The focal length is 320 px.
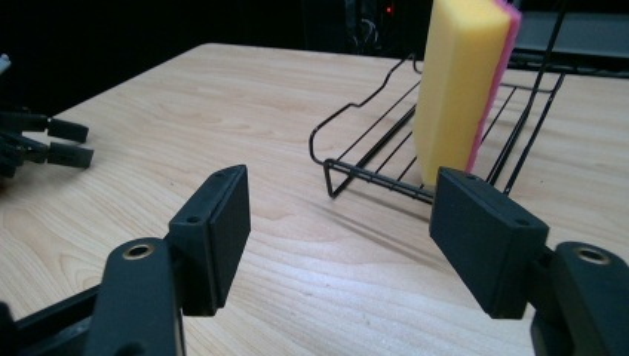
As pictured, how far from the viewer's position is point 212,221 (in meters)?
0.072

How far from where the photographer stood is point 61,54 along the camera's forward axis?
2.854ft

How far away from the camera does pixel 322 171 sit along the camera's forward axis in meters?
0.308

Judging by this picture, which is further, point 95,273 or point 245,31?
point 245,31

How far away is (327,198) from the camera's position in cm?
28.1

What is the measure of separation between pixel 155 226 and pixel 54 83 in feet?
2.860

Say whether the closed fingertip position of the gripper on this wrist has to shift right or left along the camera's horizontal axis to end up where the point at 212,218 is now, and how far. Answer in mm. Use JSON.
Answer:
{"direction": "left", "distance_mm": 32}

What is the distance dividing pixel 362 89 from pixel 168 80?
13.57 inches

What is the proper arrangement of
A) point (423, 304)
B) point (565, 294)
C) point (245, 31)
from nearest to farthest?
1. point (565, 294)
2. point (423, 304)
3. point (245, 31)

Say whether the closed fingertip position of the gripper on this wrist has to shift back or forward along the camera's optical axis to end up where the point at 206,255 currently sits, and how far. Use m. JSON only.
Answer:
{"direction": "back", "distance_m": 0.042}

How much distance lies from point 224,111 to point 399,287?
0.328 metres

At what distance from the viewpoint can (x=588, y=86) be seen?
1.172ft

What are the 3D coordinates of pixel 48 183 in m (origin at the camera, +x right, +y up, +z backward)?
(-0.302, -0.006, -0.364)

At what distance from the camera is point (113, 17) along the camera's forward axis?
3.119ft

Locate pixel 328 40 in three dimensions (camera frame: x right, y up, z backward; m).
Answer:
(0.069, 0.643, -1.510)

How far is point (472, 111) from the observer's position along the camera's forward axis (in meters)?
0.184

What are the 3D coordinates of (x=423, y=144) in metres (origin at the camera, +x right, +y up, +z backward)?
(0.076, 0.023, -0.225)

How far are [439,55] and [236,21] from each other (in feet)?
4.468

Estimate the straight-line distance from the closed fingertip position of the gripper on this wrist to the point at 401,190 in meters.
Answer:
0.121

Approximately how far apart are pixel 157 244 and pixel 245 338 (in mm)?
154

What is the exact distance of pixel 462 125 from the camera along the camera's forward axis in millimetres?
190

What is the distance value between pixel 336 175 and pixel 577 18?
1.441 meters

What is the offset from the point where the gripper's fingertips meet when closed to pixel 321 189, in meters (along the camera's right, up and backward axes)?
(-0.002, -0.004, -0.177)

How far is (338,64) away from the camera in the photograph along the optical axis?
50.2cm

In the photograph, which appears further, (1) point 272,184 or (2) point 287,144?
(2) point 287,144

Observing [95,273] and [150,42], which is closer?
[95,273]

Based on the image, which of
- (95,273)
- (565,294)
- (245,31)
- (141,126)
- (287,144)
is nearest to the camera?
(565,294)
